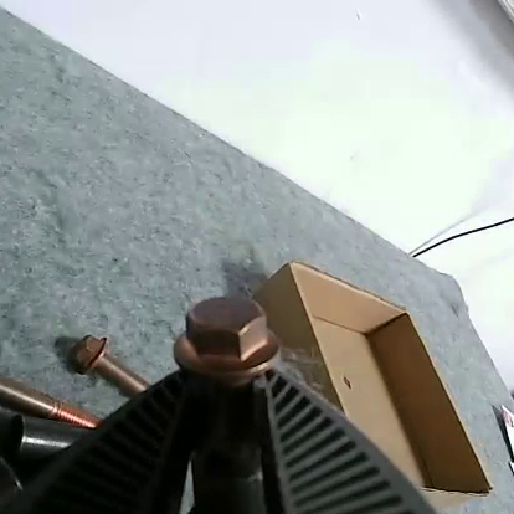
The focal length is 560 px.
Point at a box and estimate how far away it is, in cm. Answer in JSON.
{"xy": [353, 344], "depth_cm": 44.6}
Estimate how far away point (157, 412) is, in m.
0.112
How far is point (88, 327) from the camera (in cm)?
27.3
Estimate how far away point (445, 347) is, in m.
0.591
